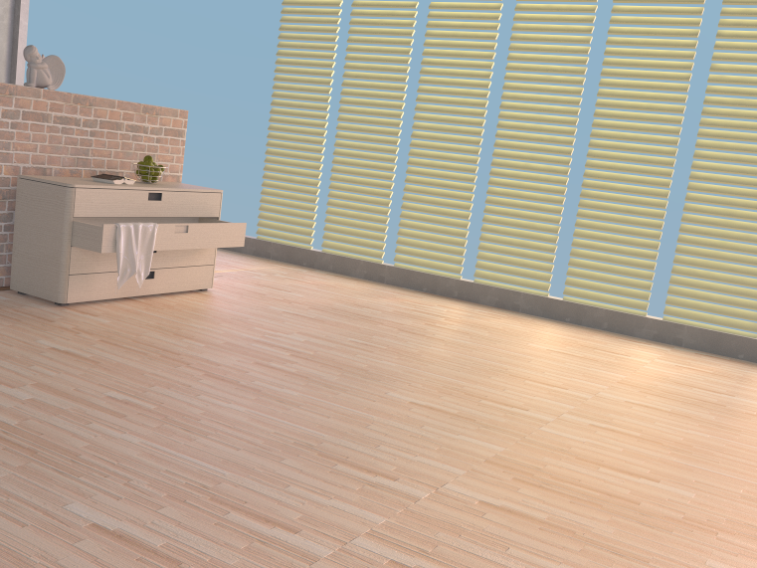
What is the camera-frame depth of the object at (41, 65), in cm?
466.0
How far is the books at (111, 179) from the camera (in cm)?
473.3
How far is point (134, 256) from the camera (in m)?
4.391
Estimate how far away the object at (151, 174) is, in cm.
503.1
